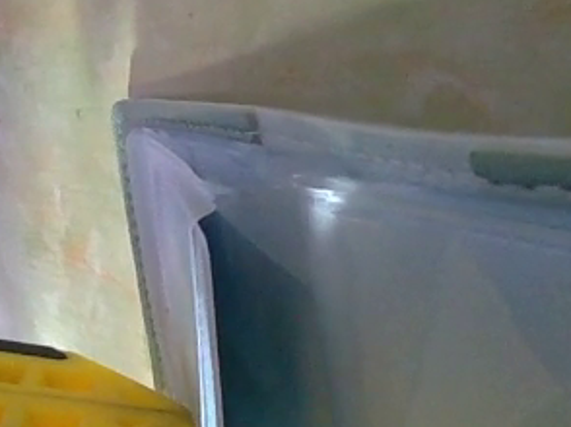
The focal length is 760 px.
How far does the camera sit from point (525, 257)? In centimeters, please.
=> about 8 cm
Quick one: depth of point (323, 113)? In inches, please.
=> about 4 in
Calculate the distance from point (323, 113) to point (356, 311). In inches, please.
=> about 1 in
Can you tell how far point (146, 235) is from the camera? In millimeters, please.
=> about 155 mm
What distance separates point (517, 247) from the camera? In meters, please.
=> about 0.08 m
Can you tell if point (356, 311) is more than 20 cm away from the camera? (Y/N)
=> N
